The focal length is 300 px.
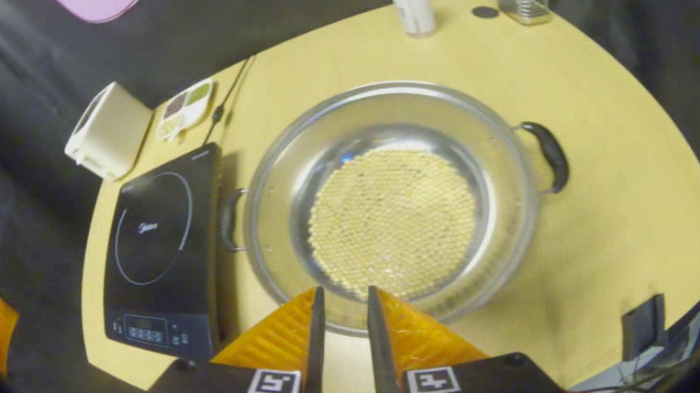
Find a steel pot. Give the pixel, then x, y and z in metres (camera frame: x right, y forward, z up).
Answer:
(394,92), at (0.048, 0.294, 0.125)

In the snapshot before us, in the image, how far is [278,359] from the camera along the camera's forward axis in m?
0.086

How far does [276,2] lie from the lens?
456 millimetres

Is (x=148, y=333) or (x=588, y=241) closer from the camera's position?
(x=588, y=241)

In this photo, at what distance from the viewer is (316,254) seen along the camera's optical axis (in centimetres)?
32.0

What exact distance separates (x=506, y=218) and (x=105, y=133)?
0.740 meters

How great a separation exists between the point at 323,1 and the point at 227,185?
1.503 feet

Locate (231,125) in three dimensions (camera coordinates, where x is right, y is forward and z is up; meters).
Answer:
(-0.215, 0.488, 0.144)

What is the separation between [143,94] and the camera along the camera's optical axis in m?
0.589

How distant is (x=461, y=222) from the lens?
28.2cm

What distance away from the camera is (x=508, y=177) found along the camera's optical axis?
237 mm

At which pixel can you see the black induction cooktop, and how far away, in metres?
[157,244], 0.341 metres

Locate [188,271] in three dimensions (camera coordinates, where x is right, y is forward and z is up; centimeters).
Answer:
(-19.1, 30.6, -10.7)

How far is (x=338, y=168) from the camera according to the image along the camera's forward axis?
35.8 cm

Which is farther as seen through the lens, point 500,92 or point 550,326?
point 500,92

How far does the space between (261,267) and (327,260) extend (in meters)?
0.077

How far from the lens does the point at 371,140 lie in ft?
1.134

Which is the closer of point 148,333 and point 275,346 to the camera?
point 275,346

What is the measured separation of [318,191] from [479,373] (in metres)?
0.304
